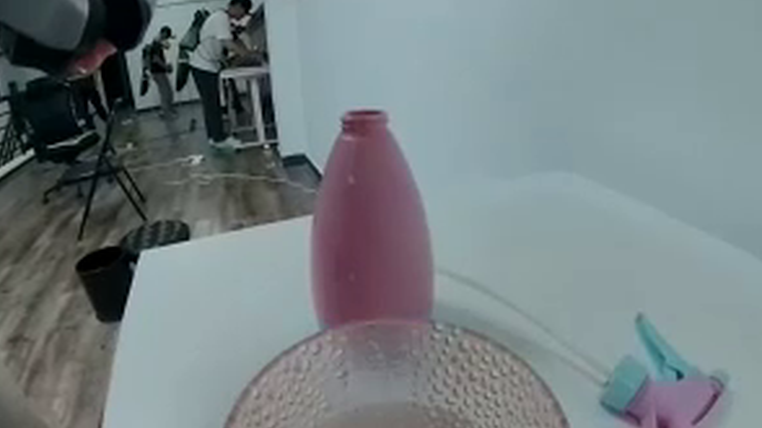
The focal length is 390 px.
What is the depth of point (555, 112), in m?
0.663
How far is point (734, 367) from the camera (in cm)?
23.1
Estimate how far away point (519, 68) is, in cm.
72.3
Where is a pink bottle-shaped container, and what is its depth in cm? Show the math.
Location: (369, 226)
Edges: (314, 219), (426, 219)
Apparent size = 426 - 314 = 112 px
Physical size: about 6.6 cm
Distance from the camera = focal length * physical size / apparent size = 390 * 6.6 / 112 = 23.0 cm
